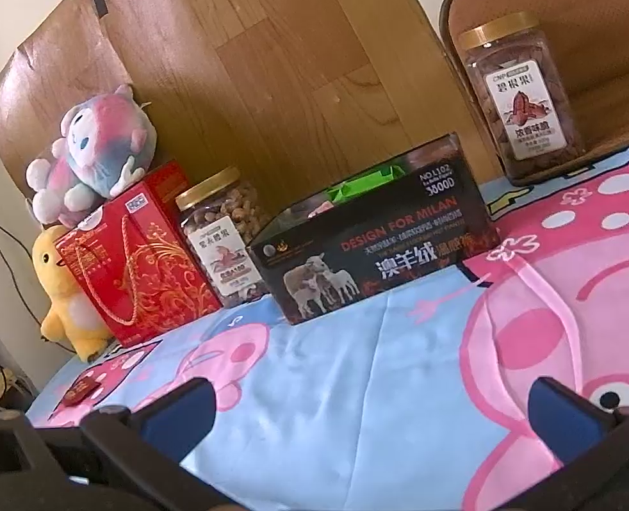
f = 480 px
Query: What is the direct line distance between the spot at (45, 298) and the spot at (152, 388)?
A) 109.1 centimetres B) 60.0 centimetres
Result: B
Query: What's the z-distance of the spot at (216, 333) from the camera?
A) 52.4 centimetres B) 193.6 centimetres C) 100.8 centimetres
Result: A
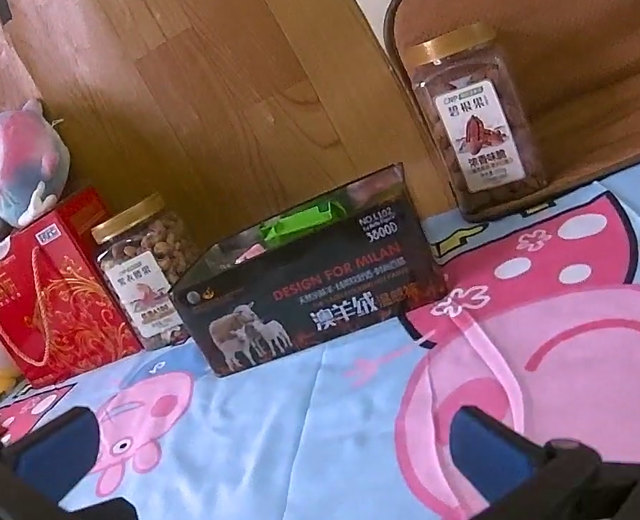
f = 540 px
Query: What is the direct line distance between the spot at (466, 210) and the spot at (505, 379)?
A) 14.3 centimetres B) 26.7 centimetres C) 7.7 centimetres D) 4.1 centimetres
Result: B
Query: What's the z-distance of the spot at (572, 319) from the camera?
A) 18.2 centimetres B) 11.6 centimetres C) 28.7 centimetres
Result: C
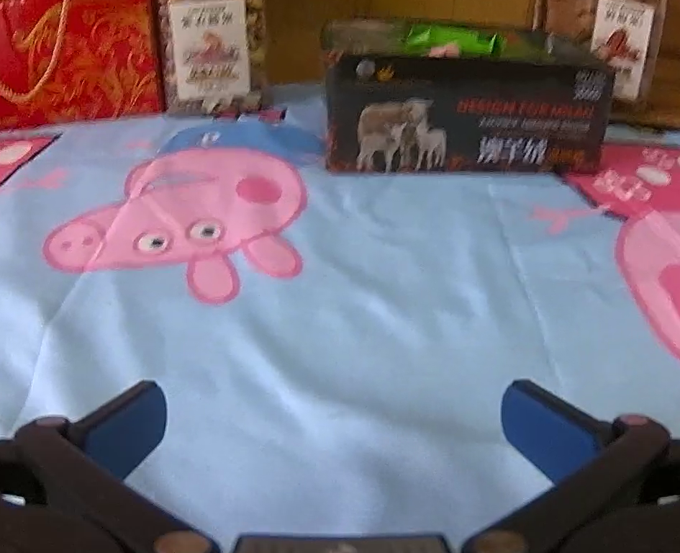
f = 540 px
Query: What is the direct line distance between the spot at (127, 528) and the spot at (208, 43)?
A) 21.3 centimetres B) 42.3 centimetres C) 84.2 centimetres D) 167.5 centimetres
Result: B
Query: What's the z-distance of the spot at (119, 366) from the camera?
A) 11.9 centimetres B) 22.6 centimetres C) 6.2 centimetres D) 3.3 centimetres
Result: B
